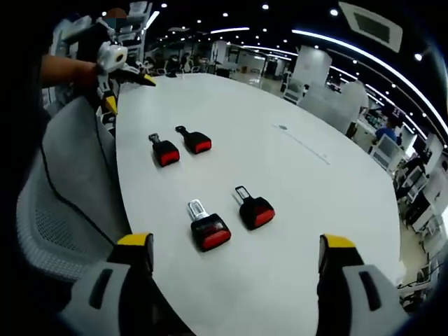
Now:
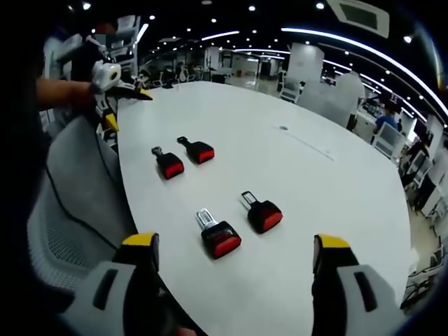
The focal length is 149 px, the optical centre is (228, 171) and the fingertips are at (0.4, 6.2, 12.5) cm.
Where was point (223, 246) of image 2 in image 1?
[212, 239]
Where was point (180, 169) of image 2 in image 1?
[175, 157]
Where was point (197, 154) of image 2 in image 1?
[194, 144]
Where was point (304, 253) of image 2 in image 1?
[297, 254]
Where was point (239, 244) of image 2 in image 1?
[228, 238]
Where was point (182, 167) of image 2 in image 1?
[178, 156]
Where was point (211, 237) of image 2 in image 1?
[201, 228]
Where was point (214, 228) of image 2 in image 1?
[204, 220]
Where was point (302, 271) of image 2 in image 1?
[295, 272]
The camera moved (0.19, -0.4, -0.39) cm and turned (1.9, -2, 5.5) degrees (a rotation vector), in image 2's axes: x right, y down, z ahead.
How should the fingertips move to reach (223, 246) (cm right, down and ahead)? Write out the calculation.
Same point in image 1: (212, 239)
Lens distortion: small
With the camera's turn undone = (212, 239) rotated by (-1.9, 2, -5.5) degrees = (224, 246)
Parallax in x = 224 - 223 = 1 px, too small to triangulate
Depth: about 19.5 cm
Right of the camera: about -0.8 cm
Down from the camera: about 10.9 cm
From the fingertips = (right, down, depth) - fingertips = (-0.8, 10.9, 19.5) - (0.4, 6.2, 12.5) = (-1.2, 4.7, 7.0) cm
Between the fingers? no
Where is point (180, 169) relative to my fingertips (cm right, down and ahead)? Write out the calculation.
Same point in image 1: (175, 157)
Lens distortion: small
With the camera's turn undone = (175, 157) rotated by (-1.9, 2, -5.5) degrees = (180, 167)
Parallax in y = 167 - 169 = -2 px, too small to triangulate
Depth: about 32.3 cm
Right of the camera: about -11.0 cm
Down from the camera: about -0.5 cm
From the fingertips = (right, down, depth) - fingertips = (-11.0, -0.5, 32.3) - (0.4, 6.2, 12.5) = (-11.4, -6.7, 19.8) cm
Between the fingers? no
